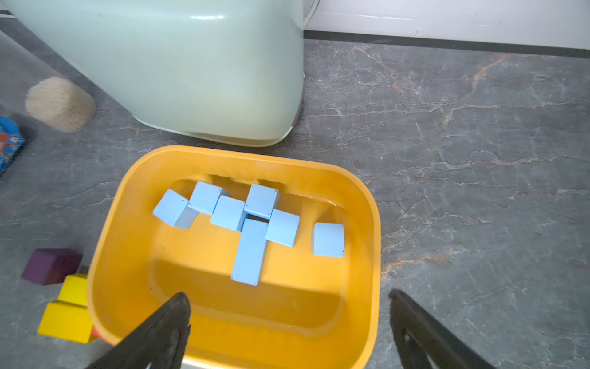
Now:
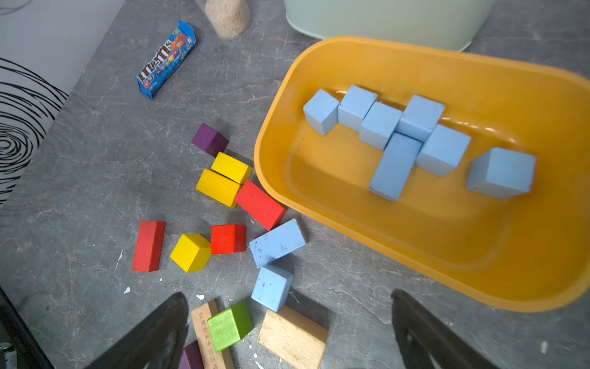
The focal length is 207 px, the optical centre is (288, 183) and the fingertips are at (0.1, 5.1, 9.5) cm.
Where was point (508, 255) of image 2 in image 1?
[346, 311]
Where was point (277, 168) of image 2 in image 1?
[138, 280]
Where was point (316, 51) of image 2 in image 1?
[149, 160]
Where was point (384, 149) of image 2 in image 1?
[243, 230]
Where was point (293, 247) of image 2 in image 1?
out of view
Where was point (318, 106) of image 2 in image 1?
[167, 208]
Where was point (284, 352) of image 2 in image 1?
out of view
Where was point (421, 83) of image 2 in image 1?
[257, 171]
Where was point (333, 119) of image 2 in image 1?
[189, 214]
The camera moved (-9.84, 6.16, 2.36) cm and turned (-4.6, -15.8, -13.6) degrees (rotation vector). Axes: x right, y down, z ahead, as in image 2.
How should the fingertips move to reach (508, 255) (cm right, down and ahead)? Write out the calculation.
Match in image 1: (346, 311)
Lens distortion: small
Corrected for the turn = (346, 311) rotated by (4.6, 15.8, 13.6) degrees = (376, 318)
Parallax in x = 376 - 508 = -132 px
Pixels from centre = 376 - 288 = 88 px
Depth = (focal length * move right - pixels from centre * move ahead) / parallax = (207 * (-9.84) - 88 * 2.36) / (-132) = (-2036.88 - 207.68) / (-132) = -2244.56 / (-132) = 17.0 cm
Right of the camera ≈ 18.1 cm
Down from the camera ≈ 5.6 cm
Offset = (right, down, depth) - fingertips = (18.1, 5.6, 17.0) - (0.1, 5.1, 9.5) = (18.0, 0.5, 7.5) cm
Is that point where the fingertips would close? no
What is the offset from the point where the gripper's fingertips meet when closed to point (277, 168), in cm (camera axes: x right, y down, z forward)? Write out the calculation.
Match in image 1: (138, 280)
Lens distortion: small
Corrected for the turn = (138, 280) rotated by (4.6, 15.8, 13.6) degrees = (201, 223)
Parallax in x = 201 - 277 = -76 px
Pixels from centre = 201 - 288 = -87 px
Depth = (focal length * move right - pixels from centre * move ahead) / parallax = (207 * (-9.84) - (-87) * 2.36) / (-76) = (-2036.88 - (-205.32)) / (-76) = -1831.56 / (-76) = 24.1 cm
Right of the camera = (x - centre x) * depth / focal length = (277 - 288) * 24.1 / 207 = -1.3 cm
Down from the camera = (y - centre y) * depth / focal length = (168 - 183) * 24.1 / 207 = -1.7 cm
Offset = (right, down, depth) - fingertips = (-1.3, -1.7, 24.1) - (0.1, 5.1, 9.5) = (-1.4, -6.8, 14.6) cm
Is that point where the fingertips would close? no
